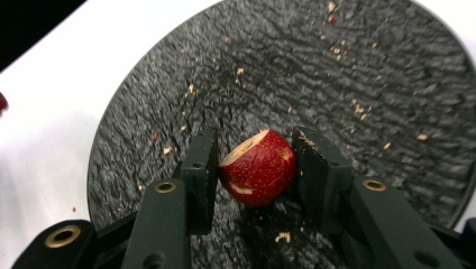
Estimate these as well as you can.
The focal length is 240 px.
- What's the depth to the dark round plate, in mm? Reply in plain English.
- The range from the camera to the dark round plate is 124 millimeters.
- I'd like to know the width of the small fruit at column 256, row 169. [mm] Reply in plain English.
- From the image, the width of the small fruit at column 256, row 169 is estimated at 28 millimeters.
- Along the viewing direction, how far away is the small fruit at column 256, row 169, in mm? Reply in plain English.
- The estimated depth of the small fruit at column 256, row 169 from the camera is 86 millimeters.
